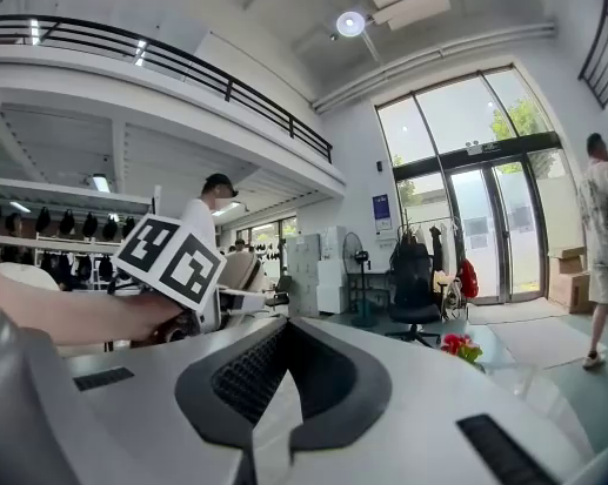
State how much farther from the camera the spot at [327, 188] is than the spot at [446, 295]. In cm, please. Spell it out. Ninety-five centimetres.
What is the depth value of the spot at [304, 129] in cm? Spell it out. Three hundred nineteen centimetres.
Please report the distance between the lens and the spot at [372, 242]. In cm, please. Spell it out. Three hundred twenty-nine centimetres.
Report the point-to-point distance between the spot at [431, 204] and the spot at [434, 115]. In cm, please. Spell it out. One hundred eighty-nine centimetres.
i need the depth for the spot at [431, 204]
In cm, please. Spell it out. Two hundred eighty-eight centimetres.
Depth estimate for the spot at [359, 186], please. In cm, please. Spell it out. Three hundred forty-nine centimetres.
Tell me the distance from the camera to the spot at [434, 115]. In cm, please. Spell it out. Two hundred sixty-seven centimetres.
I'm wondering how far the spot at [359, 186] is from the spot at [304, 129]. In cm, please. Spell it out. One hundred sixty-two centimetres.
